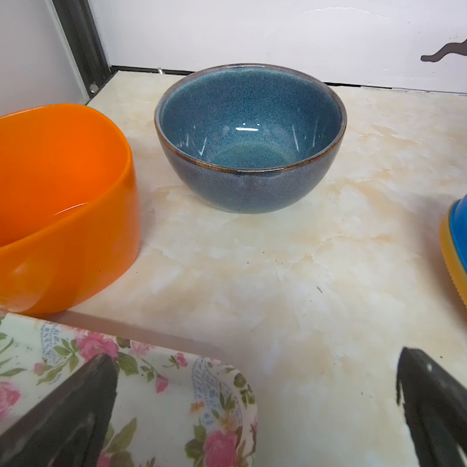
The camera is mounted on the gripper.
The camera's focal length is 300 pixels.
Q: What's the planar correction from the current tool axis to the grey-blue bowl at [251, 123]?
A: Shift 0.1 centimetres to the left and 2.5 centimetres up.
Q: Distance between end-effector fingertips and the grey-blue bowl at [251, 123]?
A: The gap is 21.9 centimetres.
